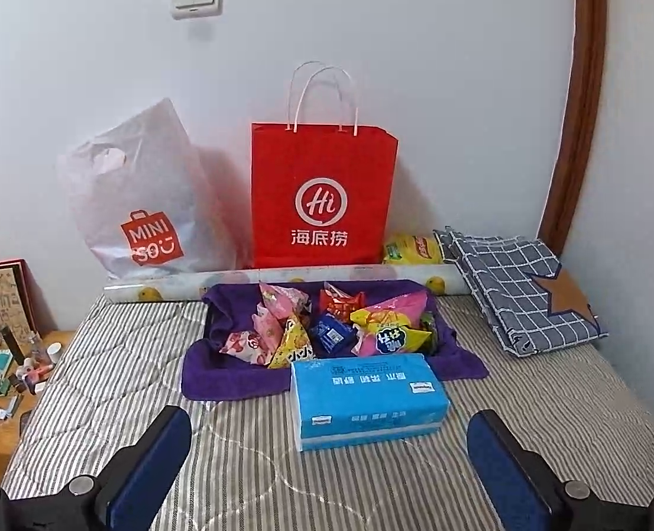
[request] Which is closest to the camera between the surface at 435,177 and the surface at 117,404?
[reply] The surface at 117,404.
[request] Q: distance between the surface at 288,88 and the surface at 340,397? I need it in centimetres.
[reply] 52.2 centimetres.
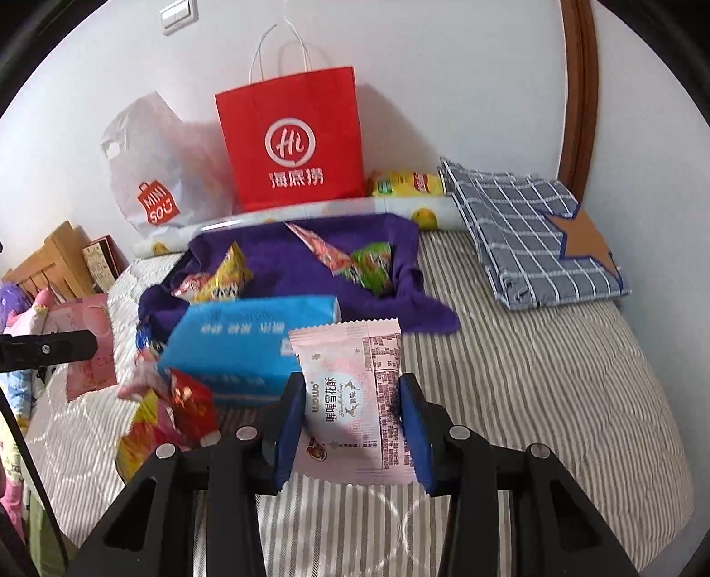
[request] Which is closest to the camera between the surface at 260,401 and the surface at 467,179?
[reply] The surface at 260,401.
[request] Q: distance between the surface at 410,520 and the surface at 260,401? I need it in centimetres.
[reply] 15.1 centimetres.
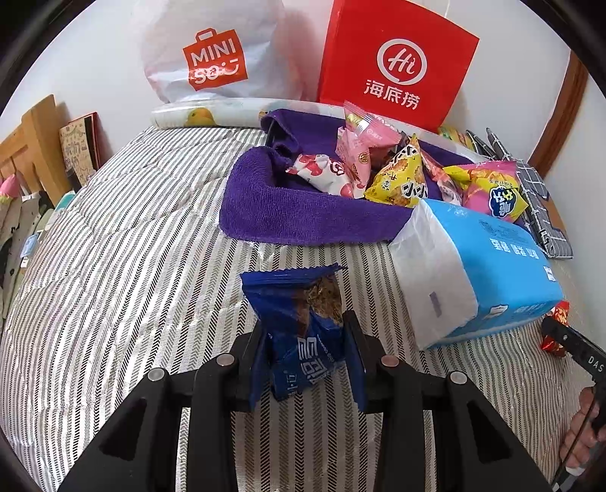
[request] Which is closest to the camera between the surface at 488,290 and the surface at 116,261?
[reply] The surface at 488,290.
[request] Q: distance between the surface at 488,290 and the surface at 195,191? I need it in centimetres.
[reply] 23.4 centimetres.
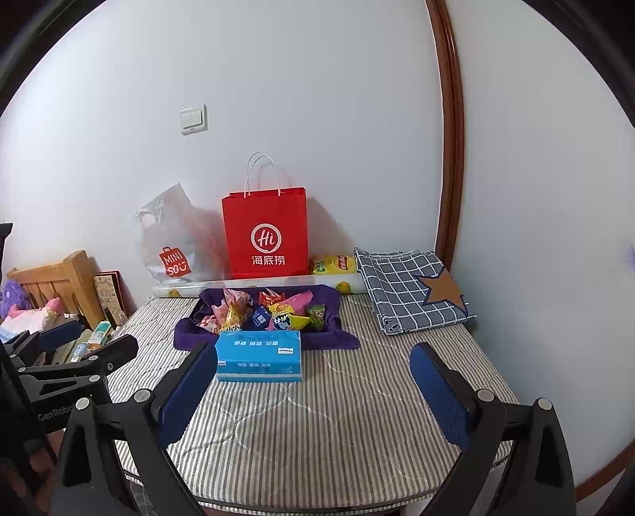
[request] Which is closest to the camera between the surface at 269,300 and the surface at 291,178?
[reply] The surface at 269,300.
[request] Q: distance between the surface at 169,300 and the surface at 269,300? I need it in centimetres.
[reply] 33.7 centimetres.
